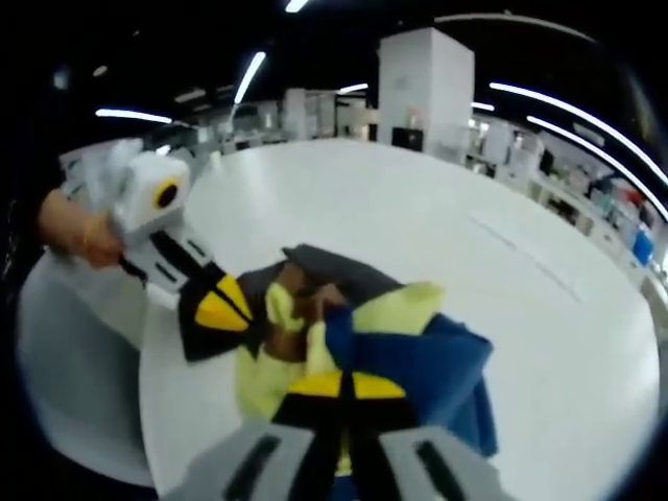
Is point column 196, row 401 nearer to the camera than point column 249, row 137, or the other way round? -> point column 196, row 401
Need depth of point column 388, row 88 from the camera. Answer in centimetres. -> 227
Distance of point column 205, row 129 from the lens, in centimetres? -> 383
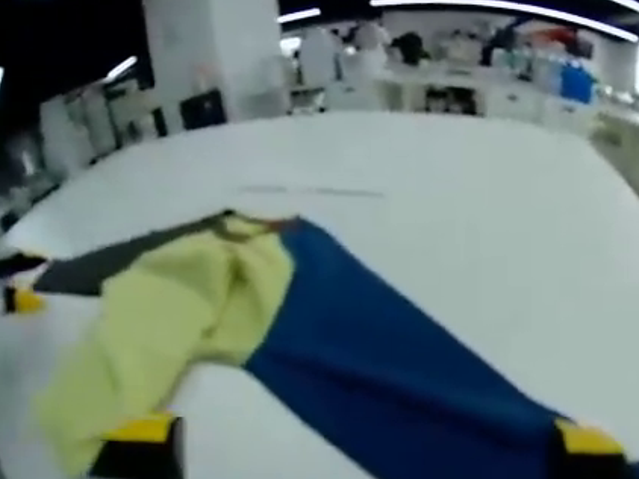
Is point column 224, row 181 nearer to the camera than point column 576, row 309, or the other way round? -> point column 576, row 309
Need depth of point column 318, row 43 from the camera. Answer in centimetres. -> 218
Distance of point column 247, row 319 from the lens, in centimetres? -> 26
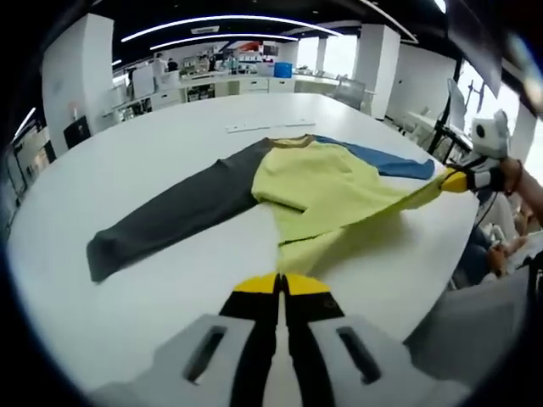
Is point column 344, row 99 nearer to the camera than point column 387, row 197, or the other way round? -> point column 387, row 197
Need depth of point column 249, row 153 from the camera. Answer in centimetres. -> 39
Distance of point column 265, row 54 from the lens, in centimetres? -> 400
